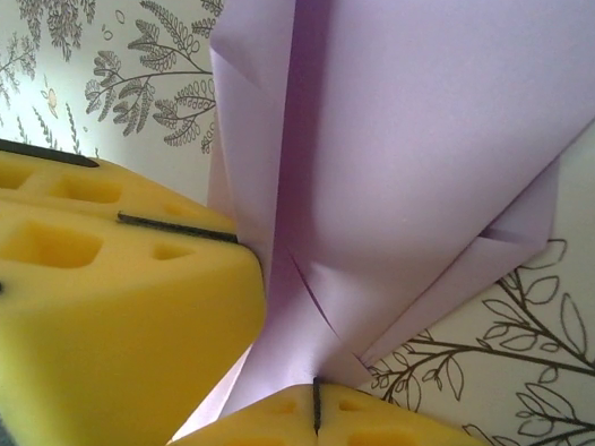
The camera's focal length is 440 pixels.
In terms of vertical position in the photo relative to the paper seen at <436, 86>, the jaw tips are further down.
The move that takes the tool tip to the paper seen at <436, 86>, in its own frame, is 16mm right, 64mm up and 4mm back.
